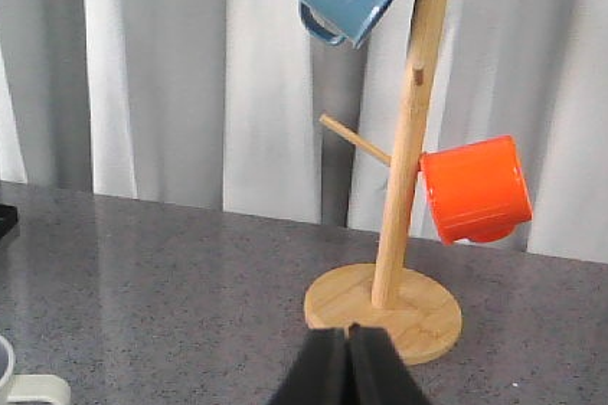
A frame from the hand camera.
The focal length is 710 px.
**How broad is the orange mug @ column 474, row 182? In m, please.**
About 0.07 m

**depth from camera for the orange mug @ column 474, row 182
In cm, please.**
About 50 cm

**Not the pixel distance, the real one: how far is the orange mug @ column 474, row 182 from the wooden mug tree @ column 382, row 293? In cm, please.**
About 13 cm

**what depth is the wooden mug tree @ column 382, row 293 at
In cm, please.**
About 57 cm

